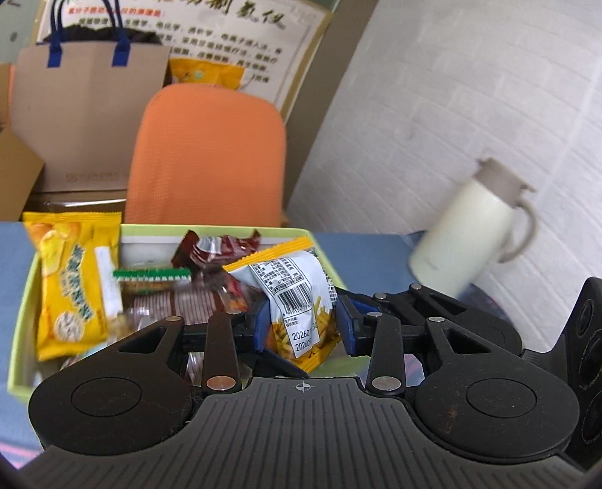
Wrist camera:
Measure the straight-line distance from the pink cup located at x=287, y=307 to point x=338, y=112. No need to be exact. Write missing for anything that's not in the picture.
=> missing
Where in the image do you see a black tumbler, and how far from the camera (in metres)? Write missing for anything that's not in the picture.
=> missing
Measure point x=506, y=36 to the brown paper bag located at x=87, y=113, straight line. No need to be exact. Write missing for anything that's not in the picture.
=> Approximately 1.02 meters
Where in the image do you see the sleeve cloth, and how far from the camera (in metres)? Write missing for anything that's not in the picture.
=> missing
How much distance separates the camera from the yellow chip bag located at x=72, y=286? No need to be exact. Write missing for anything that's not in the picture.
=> Approximately 0.16 meters
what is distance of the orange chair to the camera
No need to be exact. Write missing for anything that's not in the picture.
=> Approximately 0.58 meters
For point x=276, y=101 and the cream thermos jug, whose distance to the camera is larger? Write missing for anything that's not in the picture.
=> Point x=276, y=101
